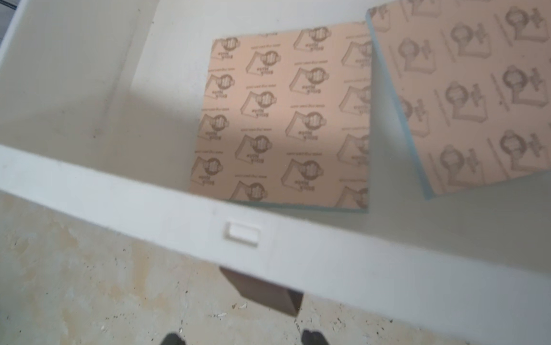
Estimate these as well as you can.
Query: What depth does the camera see the spot at pixel x=370, y=95 at?
Result: 11.9 centimetres
Query: camera to the spot at pixel x=178, y=5 distance pls
Result: 14.4 centimetres
Query: Along the viewing direction, how far away is the spot at pixel x=55, y=12?
Result: 11.1 centimetres
Query: Depth to the spot at pixel x=510, y=124, please.
Result: 11.0 centimetres
